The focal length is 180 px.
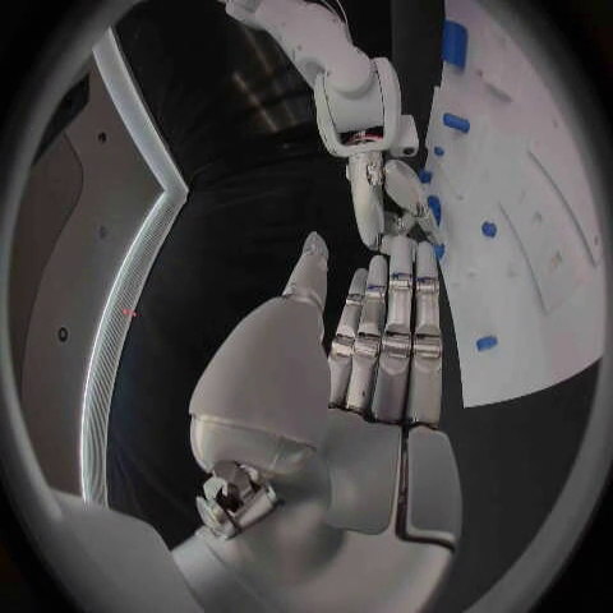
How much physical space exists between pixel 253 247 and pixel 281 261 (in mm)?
205

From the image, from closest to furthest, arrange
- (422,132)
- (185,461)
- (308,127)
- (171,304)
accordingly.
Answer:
(422,132) < (185,461) < (171,304) < (308,127)

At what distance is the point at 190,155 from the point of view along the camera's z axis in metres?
1.181

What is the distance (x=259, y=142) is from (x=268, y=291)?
1126mm

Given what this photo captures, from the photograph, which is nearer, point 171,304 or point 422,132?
point 422,132

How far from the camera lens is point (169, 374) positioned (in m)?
0.697

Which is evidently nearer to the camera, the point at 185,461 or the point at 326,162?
the point at 185,461

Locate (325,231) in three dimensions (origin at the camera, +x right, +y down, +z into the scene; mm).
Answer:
(76, -310, 881)

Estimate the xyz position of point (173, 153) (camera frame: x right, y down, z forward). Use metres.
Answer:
(-1.316, -1.166, 1.117)

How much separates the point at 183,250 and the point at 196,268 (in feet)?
0.850

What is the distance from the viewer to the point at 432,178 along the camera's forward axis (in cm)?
26.9

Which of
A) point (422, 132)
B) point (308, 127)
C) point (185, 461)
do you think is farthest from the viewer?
point (308, 127)

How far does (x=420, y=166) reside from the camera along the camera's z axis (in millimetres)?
318

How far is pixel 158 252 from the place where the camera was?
1.023 metres

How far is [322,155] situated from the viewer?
1.210 meters

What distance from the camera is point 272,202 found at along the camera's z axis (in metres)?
1.053

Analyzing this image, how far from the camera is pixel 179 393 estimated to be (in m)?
0.661

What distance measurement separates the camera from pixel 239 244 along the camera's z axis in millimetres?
956

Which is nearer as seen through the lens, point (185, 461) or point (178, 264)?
point (185, 461)

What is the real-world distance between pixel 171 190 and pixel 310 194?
124.8cm

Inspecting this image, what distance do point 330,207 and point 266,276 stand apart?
19.11 inches

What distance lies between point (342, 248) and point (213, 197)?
3.850 ft

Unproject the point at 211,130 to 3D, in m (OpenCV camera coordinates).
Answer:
(-0.840, -1.188, 1.055)
